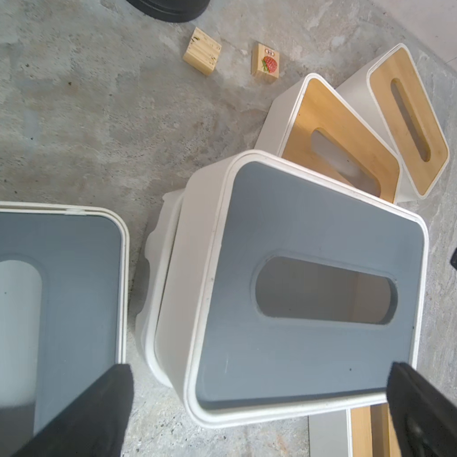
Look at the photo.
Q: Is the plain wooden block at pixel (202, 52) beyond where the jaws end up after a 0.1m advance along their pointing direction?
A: Yes.
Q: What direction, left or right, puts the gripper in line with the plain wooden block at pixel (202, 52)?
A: Left.
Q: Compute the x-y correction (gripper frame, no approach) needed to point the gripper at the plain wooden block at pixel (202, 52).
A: Left: 0.059m; up: 0.079m.
